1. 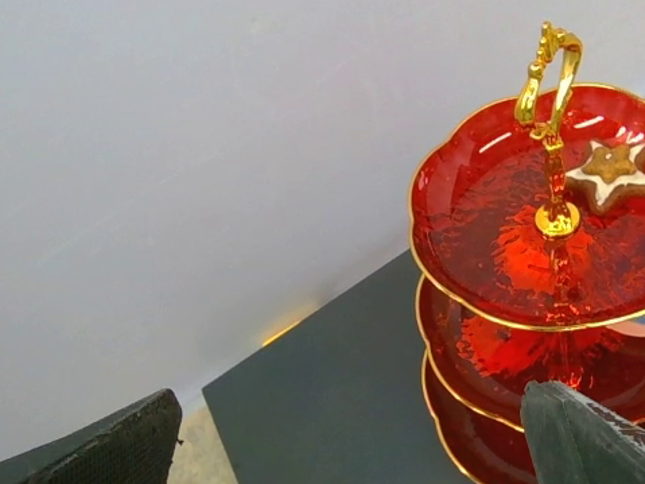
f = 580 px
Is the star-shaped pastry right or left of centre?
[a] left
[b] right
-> b
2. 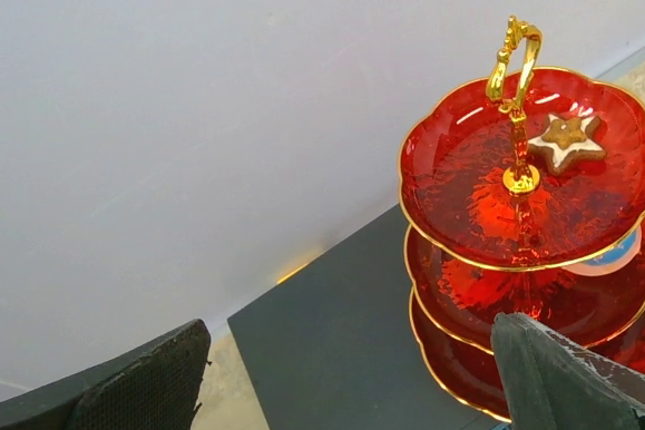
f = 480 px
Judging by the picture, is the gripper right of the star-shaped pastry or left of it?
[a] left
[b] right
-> a
